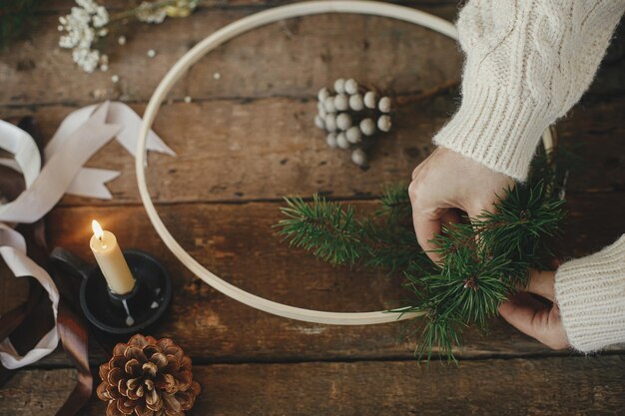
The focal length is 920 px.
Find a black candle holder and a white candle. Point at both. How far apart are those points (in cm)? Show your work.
Black candle holder: pixel (116, 303), depth ~ 81.2 cm
White candle: pixel (111, 260), depth ~ 75.6 cm
Offset across the image ~ 4.2 cm
Depth offset = 81.2 - 75.6 = 5.6 cm
Straight-line distance = sqrt(offset across the image**2 + depth offset**2) = sqrt(4.2**2 + 5.6**2) = 7.0 cm
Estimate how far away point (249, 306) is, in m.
0.844
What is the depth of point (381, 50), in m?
0.972
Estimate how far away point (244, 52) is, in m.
0.973
